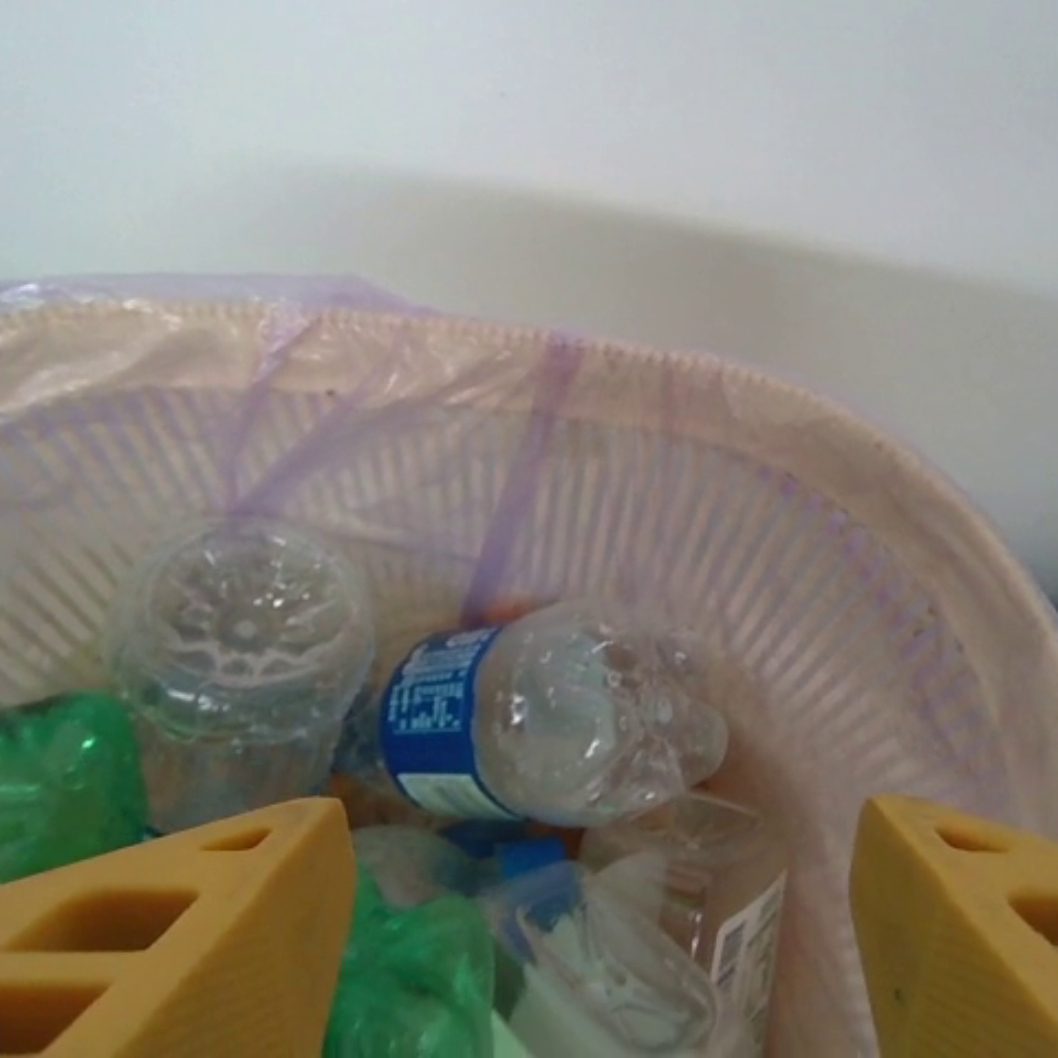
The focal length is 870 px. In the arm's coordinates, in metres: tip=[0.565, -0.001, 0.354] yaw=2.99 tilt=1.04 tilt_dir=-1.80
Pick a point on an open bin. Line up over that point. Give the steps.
Open bin: at (779, 441)
Going straight down, the gripper lands at: (540, 953)
Offset right in the image ≈ 0.043 m
Offset up in the image ≈ 0.091 m
Image right, in the arm's axes = (cos(yaw), sin(yaw)) = (cos(2.99), sin(2.99)) = (-0.989, 0.151)
Image up, in the arm's axes = (-sin(yaw), cos(yaw)) = (-0.151, -0.989)
Move = offset right × image right + offset up × image up = 0.043 × (-0.989, 0.151) + 0.091 × (-0.151, -0.989) = (-0.056, -0.084) m
Target = tip + move = (0.565, -0.001) + (-0.056, -0.084) = (0.509, -0.085) m
Length of the move = √((-0.056)² + (-0.084)²) = 0.101 m
Lined up before the move (within 0.02 m)? 0.101 ≥ 0.02, so no
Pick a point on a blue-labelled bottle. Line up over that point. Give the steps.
Blue-labelled bottle: at (547, 715)
Going straight down, the gripper lands at: (540, 953)
Offset right in the image ≈ 0.000 m
Offset up in the image ≈ 0.054 m
Image right, in the arm's axes = (cos(yaw), sin(yaw)) = (cos(2.99), sin(2.99)) = (-0.989, 0.151)
Image up, in the arm's axes = (-sin(yaw), cos(yaw)) = (-0.151, -0.989)
Move = offset right × image right + offset up × image up = 0.000 × (-0.989, 0.151) + 0.054 × (-0.151, -0.989) = (-0.008, -0.053) m
Target = tip + move = (0.565, -0.001) + (-0.008, -0.053) = (0.557, -0.054) m
Length of the move = √((-0.008)² + (-0.053)²) = 0.054 m
Lined up before the move (within 0.02 m)? 0.054 ≥ 0.02, so no
